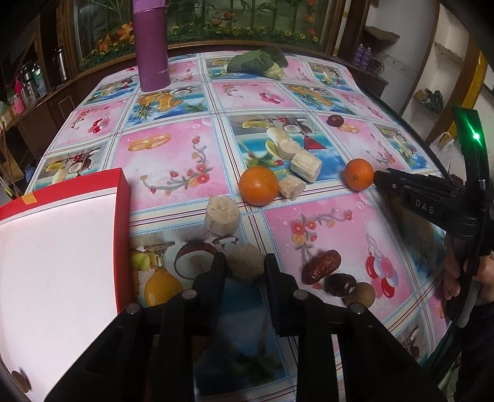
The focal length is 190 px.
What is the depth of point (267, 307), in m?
0.114
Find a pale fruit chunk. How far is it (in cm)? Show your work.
Location: (292, 186)
Edges: (282, 195), (299, 178)
Span in the image = √((299 - 282)² + (195 - 178)²) = 24 px
True span ≈ 1.9 cm
Depth = focal length · true span / span in the image = 190 · 1.9 / 24 = 15.0 cm
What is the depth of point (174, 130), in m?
0.209
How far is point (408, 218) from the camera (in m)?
0.169
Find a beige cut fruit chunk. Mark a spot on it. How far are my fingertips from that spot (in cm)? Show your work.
Where the fingertips would meet: pixel (244, 258), depth ≈ 13.1 cm
Beige cut fruit chunk: pixel (222, 219), depth ≈ 13.1 cm
Ahead = object depth - fingertip depth = 13.1 - 13.1 = 0.0 cm
Right of the fingertips ≈ -1.6 cm
Down from the fingertips ≈ -2.7 cm
Distance = √(ahead² + right² + down²) = √(0.0² + (-1.6)² + (-2.7)²) = 3.1 cm
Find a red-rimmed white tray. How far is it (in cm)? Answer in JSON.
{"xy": [83, 218], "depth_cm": 12.6}
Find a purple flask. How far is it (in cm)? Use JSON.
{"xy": [150, 59], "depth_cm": 23.2}
